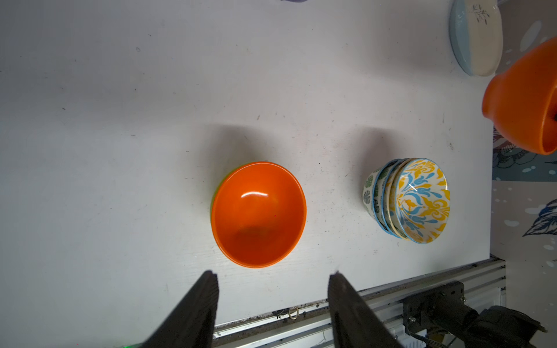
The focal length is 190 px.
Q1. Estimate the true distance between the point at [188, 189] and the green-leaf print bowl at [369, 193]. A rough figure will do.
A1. ~28 centimeters

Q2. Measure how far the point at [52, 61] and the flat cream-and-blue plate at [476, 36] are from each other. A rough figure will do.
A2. ~81 centimeters

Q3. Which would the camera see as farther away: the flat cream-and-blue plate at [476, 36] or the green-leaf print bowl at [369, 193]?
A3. The flat cream-and-blue plate

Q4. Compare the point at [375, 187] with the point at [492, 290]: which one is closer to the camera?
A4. The point at [375, 187]

